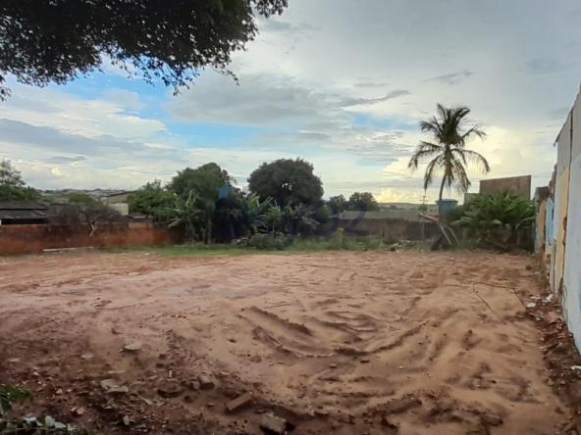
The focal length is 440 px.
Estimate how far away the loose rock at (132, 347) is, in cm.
449.2
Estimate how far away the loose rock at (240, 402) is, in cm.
339.2
